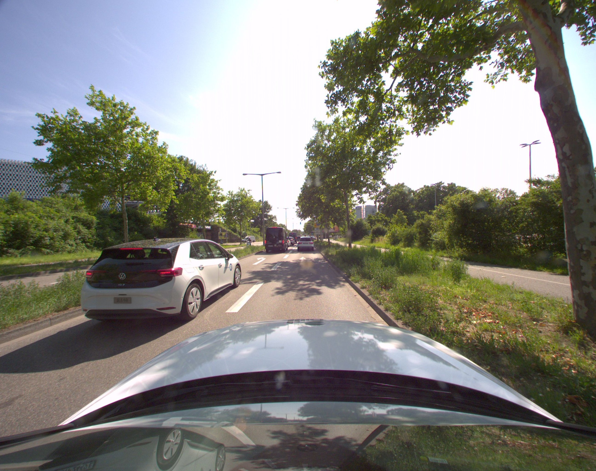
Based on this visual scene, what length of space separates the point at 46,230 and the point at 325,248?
1105 inches

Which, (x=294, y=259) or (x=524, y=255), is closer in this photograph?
(x=524, y=255)

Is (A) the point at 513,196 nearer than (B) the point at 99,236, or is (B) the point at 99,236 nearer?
(A) the point at 513,196

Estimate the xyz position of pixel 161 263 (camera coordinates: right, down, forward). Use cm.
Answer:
(-226, 47, 358)

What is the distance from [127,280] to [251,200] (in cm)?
4769

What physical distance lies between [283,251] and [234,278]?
1739 cm

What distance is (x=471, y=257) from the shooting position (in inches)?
499

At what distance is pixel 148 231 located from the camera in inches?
1474

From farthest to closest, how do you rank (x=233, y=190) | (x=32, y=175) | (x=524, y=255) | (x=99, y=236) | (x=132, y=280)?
(x=32, y=175)
(x=233, y=190)
(x=99, y=236)
(x=524, y=255)
(x=132, y=280)

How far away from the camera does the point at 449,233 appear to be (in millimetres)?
14086

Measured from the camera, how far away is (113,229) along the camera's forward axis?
3352cm

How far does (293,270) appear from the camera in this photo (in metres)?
10.4

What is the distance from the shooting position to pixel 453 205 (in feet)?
45.7

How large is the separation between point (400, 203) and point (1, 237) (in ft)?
284

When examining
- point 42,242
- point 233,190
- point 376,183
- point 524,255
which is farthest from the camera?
point 233,190

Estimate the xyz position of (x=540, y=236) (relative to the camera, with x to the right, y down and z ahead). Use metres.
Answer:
(11.28, 0.13, 10.55)

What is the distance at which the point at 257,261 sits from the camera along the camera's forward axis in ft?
48.0

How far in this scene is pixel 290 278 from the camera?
842 cm

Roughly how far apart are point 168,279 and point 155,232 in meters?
46.1

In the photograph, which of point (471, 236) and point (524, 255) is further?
point (471, 236)

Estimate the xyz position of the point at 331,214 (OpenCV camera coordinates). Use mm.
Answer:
(3940, -2549, 29877)

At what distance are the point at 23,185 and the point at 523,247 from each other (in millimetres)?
123204

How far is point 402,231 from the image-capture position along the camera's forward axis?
24205 mm
